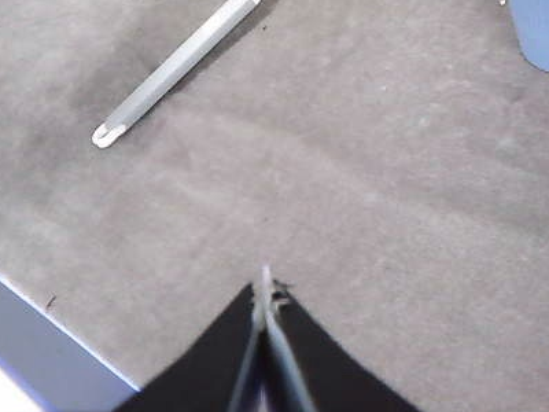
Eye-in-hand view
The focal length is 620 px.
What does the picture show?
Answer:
A blurry gripper tip points over a grey-brown surface with a long pale stick-like object at the top and part of a blue object in the top right corner.
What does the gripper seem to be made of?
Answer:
Probably metal, with dark parts
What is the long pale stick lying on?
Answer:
A grey-brown surface
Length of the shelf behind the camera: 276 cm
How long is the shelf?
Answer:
The shelf is 276 cm long.
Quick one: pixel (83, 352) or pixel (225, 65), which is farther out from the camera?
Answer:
pixel (225, 65)
